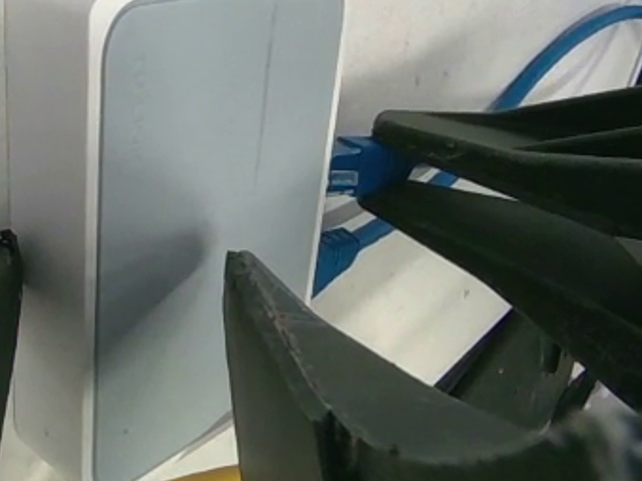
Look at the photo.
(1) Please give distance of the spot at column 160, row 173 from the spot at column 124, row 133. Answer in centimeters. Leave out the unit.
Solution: 1.2
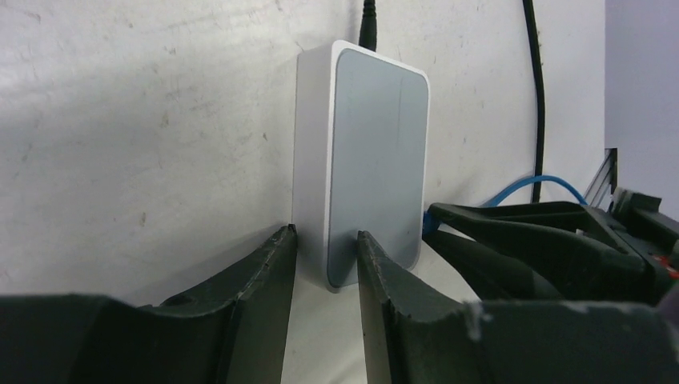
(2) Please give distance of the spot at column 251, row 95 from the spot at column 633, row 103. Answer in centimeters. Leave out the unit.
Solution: 67.2
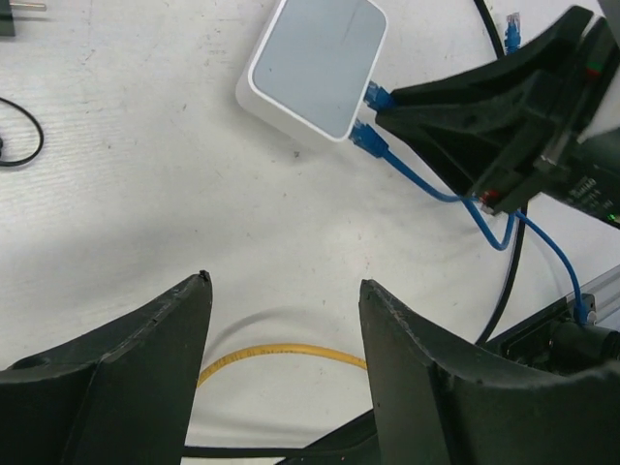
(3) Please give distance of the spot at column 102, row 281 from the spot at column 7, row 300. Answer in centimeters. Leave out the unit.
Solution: 4.7
